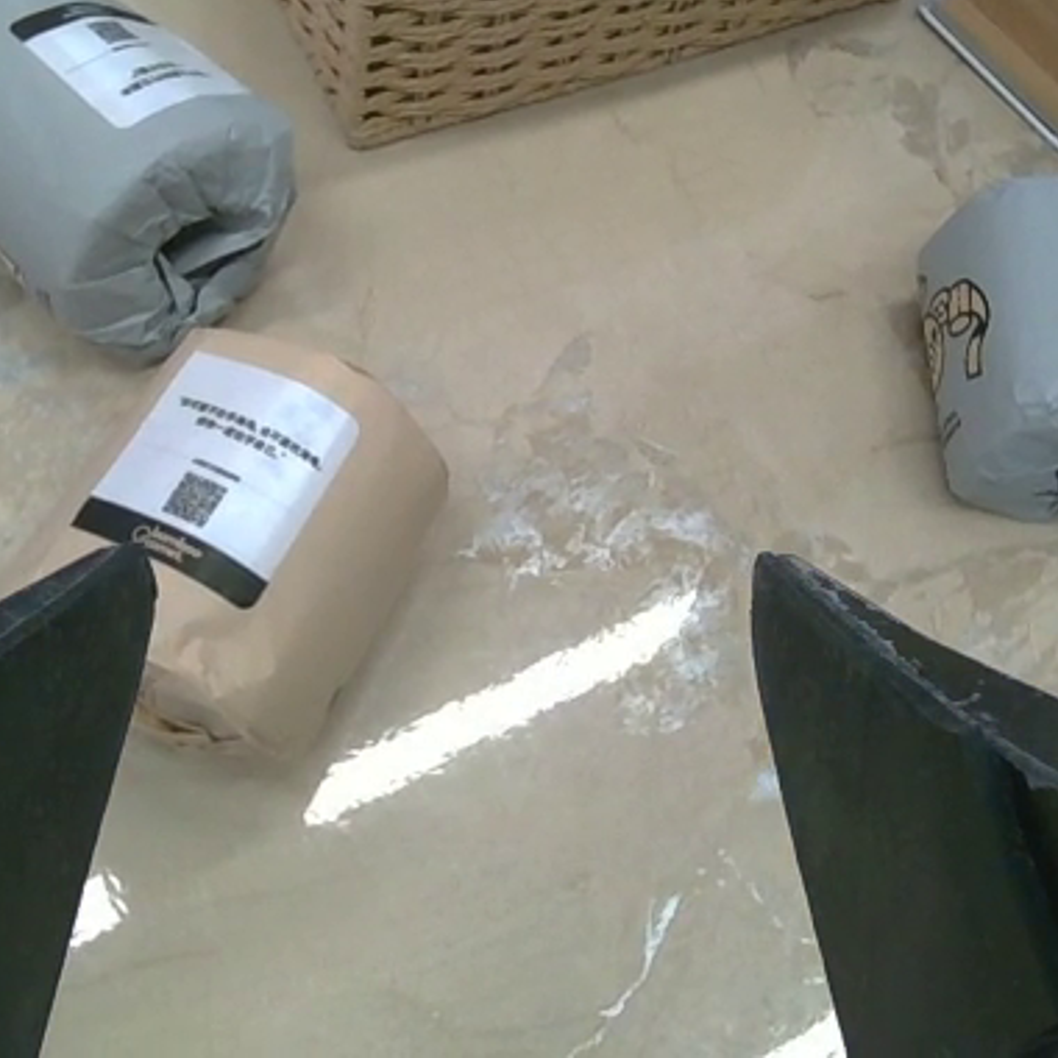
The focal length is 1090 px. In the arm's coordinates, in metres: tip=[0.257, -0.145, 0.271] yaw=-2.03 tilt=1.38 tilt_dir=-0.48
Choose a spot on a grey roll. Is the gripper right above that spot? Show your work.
Grey roll: at (90, 146)
Spot straight below the gripper: (390, 859)
Offset right in the image ≈ -0.117 m
Offset up in the image ≈ 0.212 m
Image right, in the arm's axes = (cos(yaw), sin(yaw)) = (cos(-2.03), sin(-2.03)) = (-0.443, -0.896)
Image up, in the arm's axes = (-sin(yaw), cos(yaw)) = (0.896, -0.443)
Move = offset right × image right + offset up × image up = -0.117 × (-0.443, -0.896) + 0.212 × (0.896, -0.443) = (0.242, 0.011) m
Target = tip + move = (0.257, -0.145) + (0.242, 0.011) = (0.499, -0.134) m
Length of the move = √(0.242² + 0.011²) = 0.242 m
Lined up (within 0.02 m)? 0.242 ≥ 0.02, so no
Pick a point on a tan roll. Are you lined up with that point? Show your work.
Tan roll: at (277, 485)
Spot straight below the gripper: (390, 859)
Offset right in the image ≈ -0.040 m
Offset up in the image ≈ 0.085 m
Image right, in the arm's axes = (cos(yaw), sin(yaw)) = (cos(-2.03), sin(-2.03)) = (-0.443, -0.896)
Image up, in the arm's axes = (-sin(yaw), cos(yaw)) = (0.896, -0.443)
Move = offset right × image right + offset up × image up = -0.040 × (-0.443, -0.896) + 0.085 × (0.896, -0.443) = (0.094, -0.002) m
Target = tip + move = (0.257, -0.145) + (0.094, -0.002) = (0.351, -0.147) m
Length of the move = √(0.094² + (-0.002)²) = 0.094 m
Lined up (within 0.02 m)? 0.094 ≥ 0.02, so no
